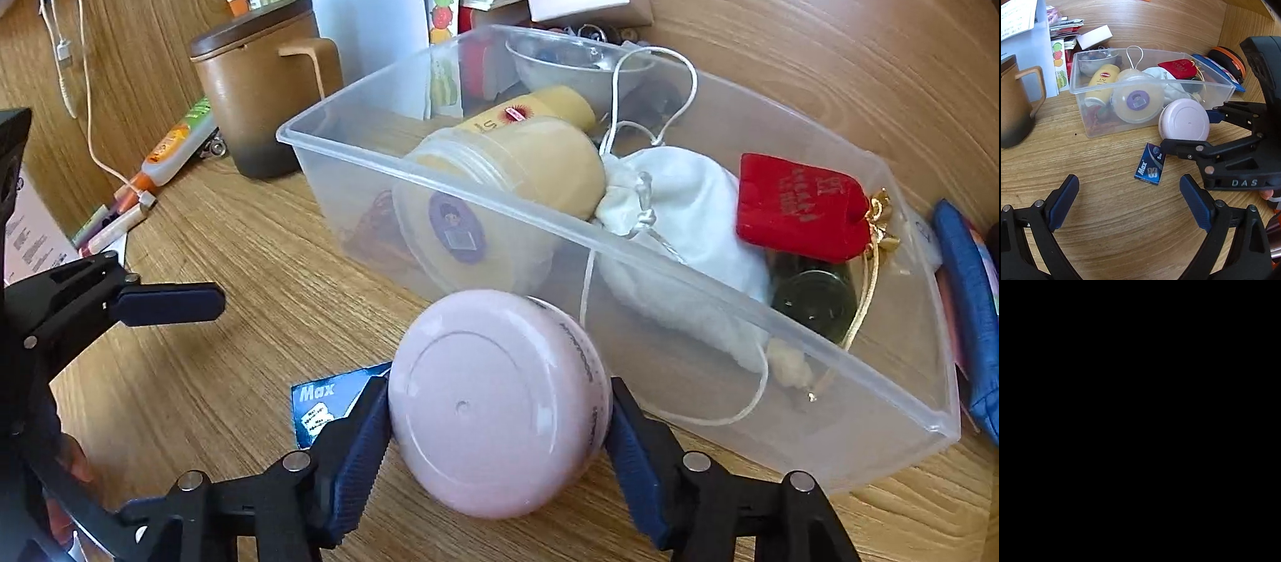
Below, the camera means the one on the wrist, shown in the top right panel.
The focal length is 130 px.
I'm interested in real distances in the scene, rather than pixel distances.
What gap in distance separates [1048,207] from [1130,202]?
3.10 inches

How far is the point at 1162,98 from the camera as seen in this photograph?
0.150 meters

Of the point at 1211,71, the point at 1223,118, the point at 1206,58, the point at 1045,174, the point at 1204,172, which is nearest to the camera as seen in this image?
the point at 1204,172

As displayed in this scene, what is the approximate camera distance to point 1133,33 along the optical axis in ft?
0.916

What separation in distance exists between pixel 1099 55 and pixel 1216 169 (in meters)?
0.262

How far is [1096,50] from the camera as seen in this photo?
0.199 meters

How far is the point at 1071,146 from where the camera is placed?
0.486ft

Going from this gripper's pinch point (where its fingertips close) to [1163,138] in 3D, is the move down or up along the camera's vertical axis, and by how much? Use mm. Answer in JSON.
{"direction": "up", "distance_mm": 36}

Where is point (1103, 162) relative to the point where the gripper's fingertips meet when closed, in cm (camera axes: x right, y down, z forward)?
(-3.0, -0.9, 1.3)

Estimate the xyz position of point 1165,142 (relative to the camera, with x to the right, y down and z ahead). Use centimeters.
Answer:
(2.6, 0.2, 13.8)

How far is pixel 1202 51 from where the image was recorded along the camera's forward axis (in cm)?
38.3

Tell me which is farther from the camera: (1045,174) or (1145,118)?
(1145,118)

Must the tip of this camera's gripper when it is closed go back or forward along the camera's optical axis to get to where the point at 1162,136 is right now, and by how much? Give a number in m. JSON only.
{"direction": "forward", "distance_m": 0.028}

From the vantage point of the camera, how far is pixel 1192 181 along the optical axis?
0.098 meters

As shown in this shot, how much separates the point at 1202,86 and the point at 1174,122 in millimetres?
73

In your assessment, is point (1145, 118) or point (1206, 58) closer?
point (1145, 118)

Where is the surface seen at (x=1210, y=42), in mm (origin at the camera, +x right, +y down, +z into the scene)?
(278, -373, 355)

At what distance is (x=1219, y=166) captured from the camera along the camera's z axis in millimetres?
85

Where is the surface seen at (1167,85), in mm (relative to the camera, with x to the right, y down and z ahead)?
(30, -60, 134)

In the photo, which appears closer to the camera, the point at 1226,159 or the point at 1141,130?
the point at 1226,159

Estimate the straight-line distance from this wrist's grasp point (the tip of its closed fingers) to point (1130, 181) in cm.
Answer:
1.0

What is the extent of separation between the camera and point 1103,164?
0.465 ft

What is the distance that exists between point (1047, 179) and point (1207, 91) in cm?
23.8

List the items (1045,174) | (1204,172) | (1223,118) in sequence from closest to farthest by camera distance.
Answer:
(1204,172), (1045,174), (1223,118)

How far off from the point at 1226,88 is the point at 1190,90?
86 mm

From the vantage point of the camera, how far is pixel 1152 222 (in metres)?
0.109
